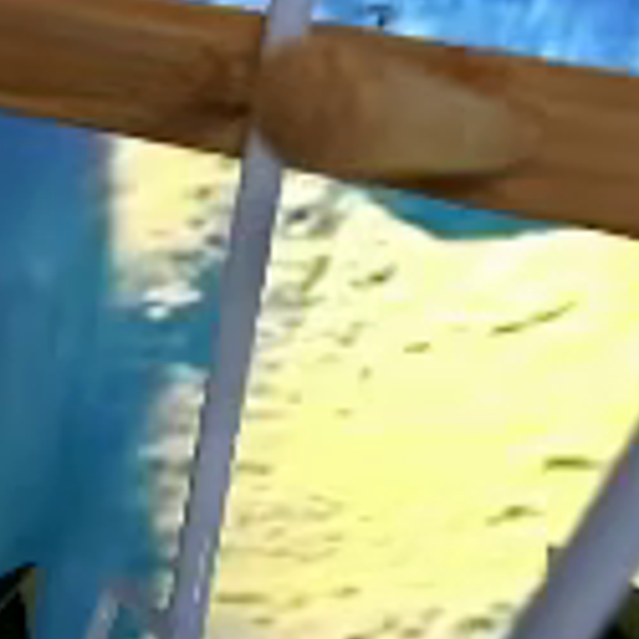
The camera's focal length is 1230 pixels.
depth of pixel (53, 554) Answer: Pixel (53, 554) sits 221 millimetres from the camera.
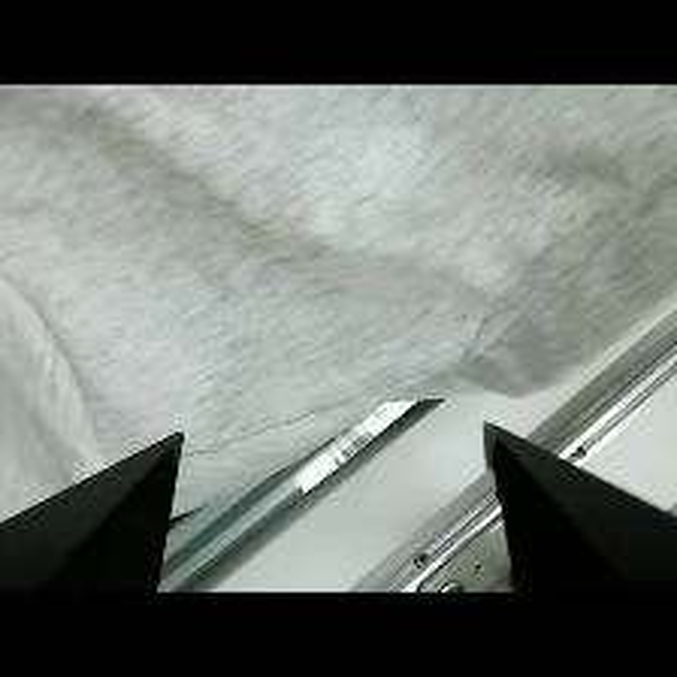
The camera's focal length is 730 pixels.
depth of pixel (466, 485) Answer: Pixel (466, 485) sits 468 millimetres from the camera.
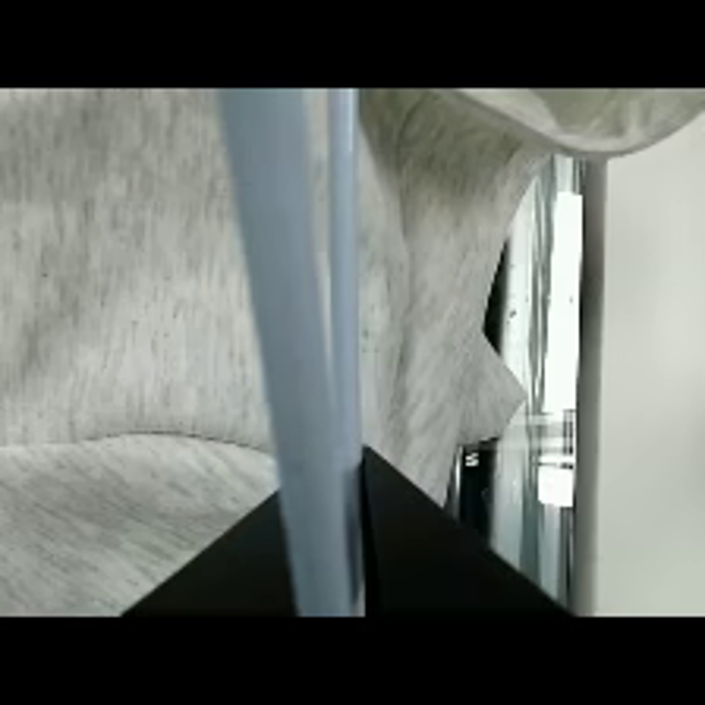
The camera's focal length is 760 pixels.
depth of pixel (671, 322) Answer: Pixel (671, 322) sits 344 millimetres from the camera.
